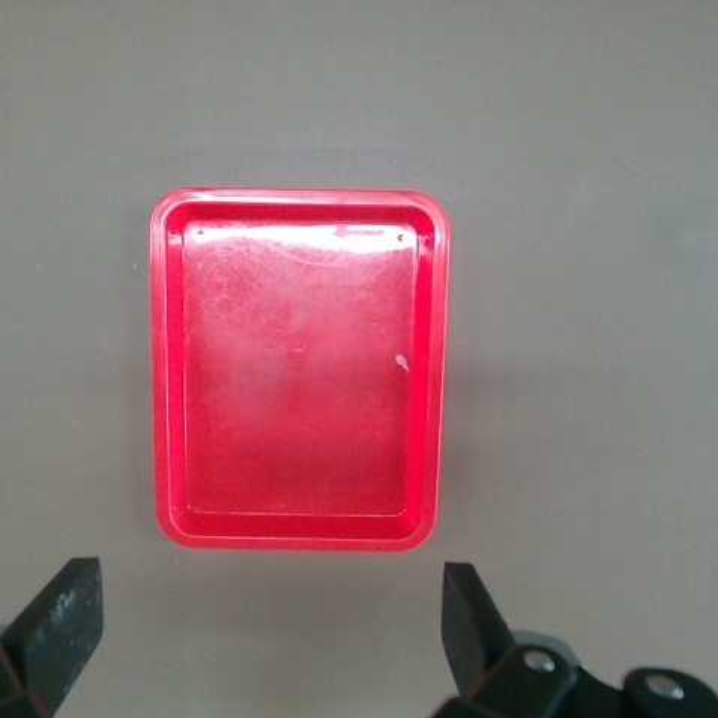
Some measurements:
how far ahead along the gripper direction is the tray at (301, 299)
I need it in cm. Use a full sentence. The forward distance from the fingertips along the tool axis to the tray at (301, 299) is 39.3 cm.
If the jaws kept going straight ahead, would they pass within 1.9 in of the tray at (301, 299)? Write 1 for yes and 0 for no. 0
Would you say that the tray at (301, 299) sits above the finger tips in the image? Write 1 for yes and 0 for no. 1.
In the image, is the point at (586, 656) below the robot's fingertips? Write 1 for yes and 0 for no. 1.
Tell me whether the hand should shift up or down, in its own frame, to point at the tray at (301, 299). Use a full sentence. In the gripper frame, the vertical direction toward the tray at (301, 299) is up.
